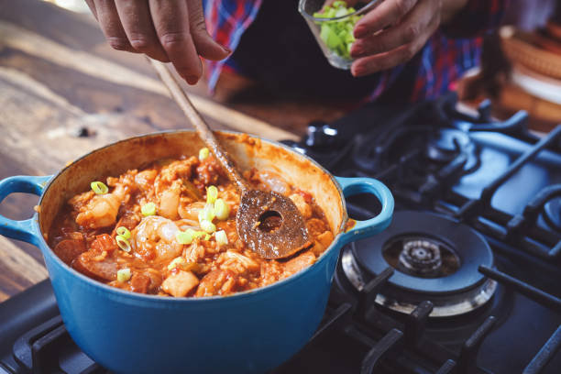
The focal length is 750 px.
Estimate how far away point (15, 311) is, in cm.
62.0
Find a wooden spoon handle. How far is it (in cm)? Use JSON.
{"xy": [198, 123], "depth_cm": 64.6}
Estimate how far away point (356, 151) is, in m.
0.808
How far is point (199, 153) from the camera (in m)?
0.683
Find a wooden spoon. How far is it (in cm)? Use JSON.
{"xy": [255, 205], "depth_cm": 62.3}
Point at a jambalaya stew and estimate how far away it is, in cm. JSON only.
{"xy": [175, 231], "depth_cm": 60.7}
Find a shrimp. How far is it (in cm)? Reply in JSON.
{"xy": [102, 208], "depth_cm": 61.5}
